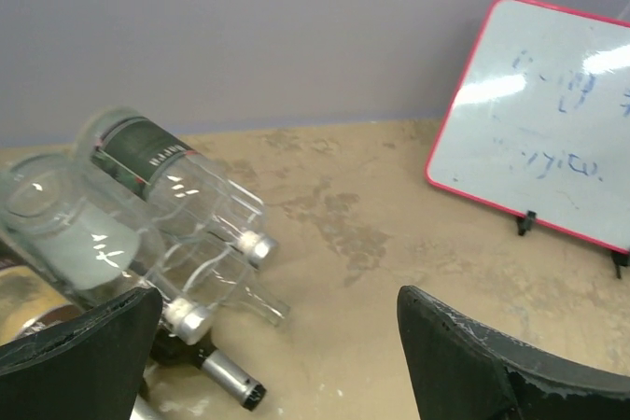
In the gripper's forward direction, the gap from the tips to the wine bottle located at column 202, row 355 measures 0.101 metres.
Along the tool axis, the dark label located at column 138, row 149 sits beyond the tool tip by 0.236 metres.
To grasp the dark label located at column 138, row 149, the jaws have to slide left.
The wine bottle located at column 202, row 355 is positioned to the gripper's left.
